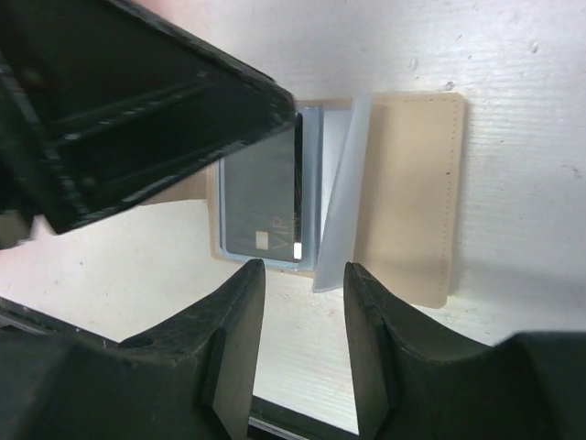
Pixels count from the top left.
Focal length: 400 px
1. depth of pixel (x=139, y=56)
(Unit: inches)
4.5 inches.
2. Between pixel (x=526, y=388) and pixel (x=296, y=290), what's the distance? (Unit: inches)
8.8 inches.
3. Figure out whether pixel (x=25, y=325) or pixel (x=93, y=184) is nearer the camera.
Pixel (x=93, y=184).
